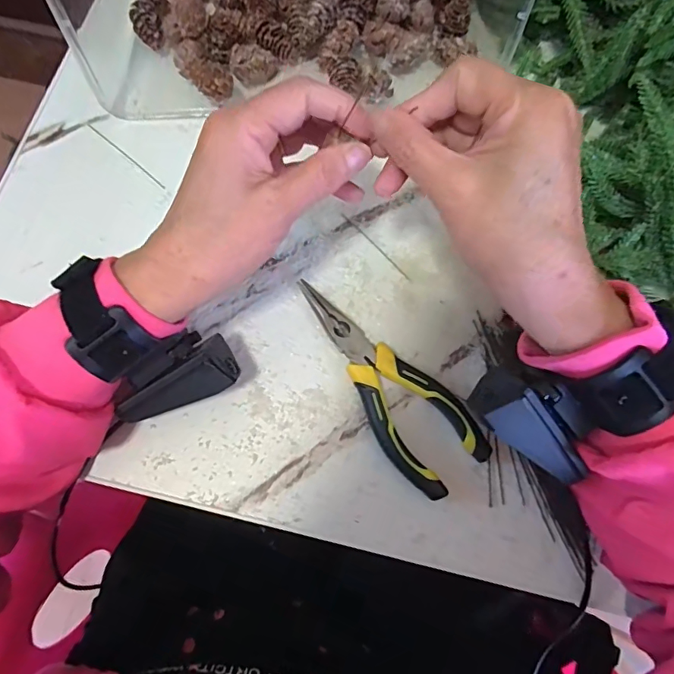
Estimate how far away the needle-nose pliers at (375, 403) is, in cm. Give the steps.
Opposite edges: (300, 279), (446, 496)
True span across the view ~ 16.7 cm
Span in pixels = sqrt((446 - 300)**2 + (496 - 279)**2) = 262 px
Focal length ~ 490 px
Distance from the camera = focal length * true span / span in pixels = 490 * 16.7 / 262 = 31.2 cm
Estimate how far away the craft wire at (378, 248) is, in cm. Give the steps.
Opposite edges: (341, 213), (410, 278)
True span across the view ~ 6.7 cm
Span in pixels = sqrt((410 - 341)**2 + (278 - 213)**2) = 95 px
Distance from the camera = focal length * true span / span in pixels = 490 * 6.7 / 95 = 34.6 cm
